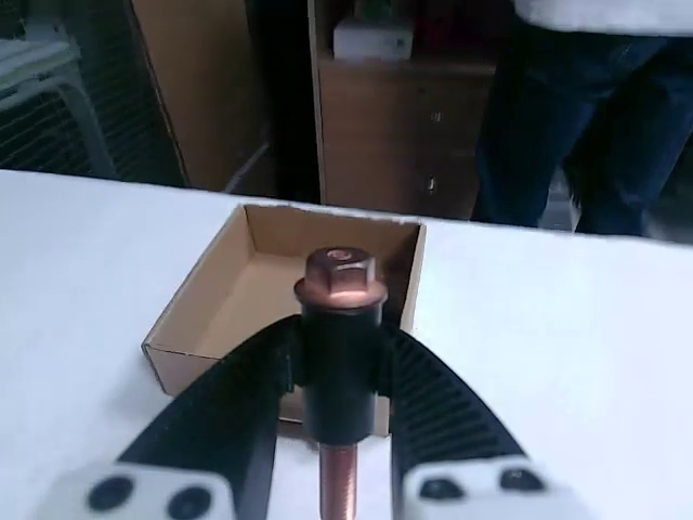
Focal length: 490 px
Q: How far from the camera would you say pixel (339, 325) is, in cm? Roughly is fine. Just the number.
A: 12
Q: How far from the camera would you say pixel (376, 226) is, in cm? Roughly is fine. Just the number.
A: 38
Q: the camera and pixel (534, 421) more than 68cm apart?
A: No
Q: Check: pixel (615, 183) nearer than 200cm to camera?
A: Yes
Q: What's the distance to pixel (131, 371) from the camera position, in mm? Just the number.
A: 334
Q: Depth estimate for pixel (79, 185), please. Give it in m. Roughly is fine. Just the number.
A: 0.53
